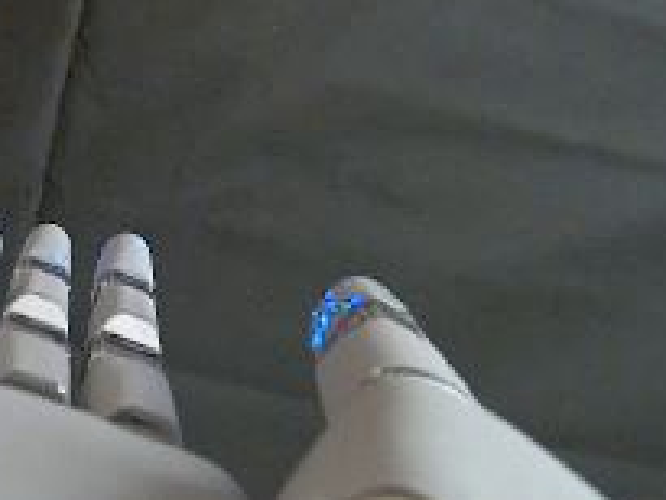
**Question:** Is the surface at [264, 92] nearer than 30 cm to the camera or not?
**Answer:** no

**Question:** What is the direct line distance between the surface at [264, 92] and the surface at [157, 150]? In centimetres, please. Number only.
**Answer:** 8.4

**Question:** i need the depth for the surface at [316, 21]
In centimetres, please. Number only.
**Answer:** 52.6

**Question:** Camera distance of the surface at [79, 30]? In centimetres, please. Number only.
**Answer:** 46.5

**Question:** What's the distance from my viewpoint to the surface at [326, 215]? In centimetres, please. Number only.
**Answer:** 53.5

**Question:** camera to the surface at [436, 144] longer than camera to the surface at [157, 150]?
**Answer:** yes

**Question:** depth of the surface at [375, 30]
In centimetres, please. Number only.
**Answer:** 54.2

